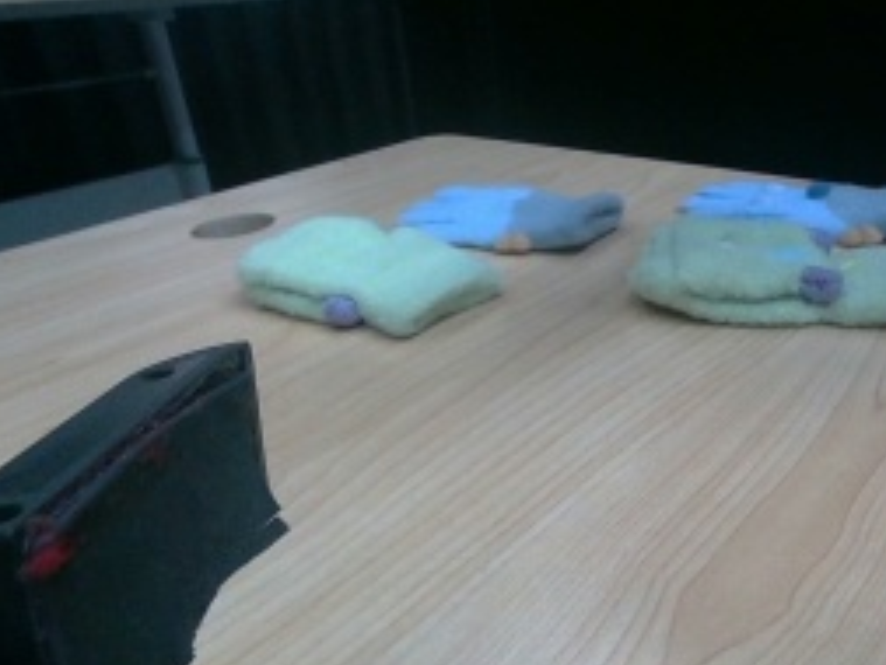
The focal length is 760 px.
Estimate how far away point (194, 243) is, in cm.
43.8
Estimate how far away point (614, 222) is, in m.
0.406
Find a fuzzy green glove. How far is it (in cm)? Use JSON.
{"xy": [726, 271], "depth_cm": 30.0}
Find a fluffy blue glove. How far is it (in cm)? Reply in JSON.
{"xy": [502, 218], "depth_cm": 41.1}
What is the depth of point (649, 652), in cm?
16.4
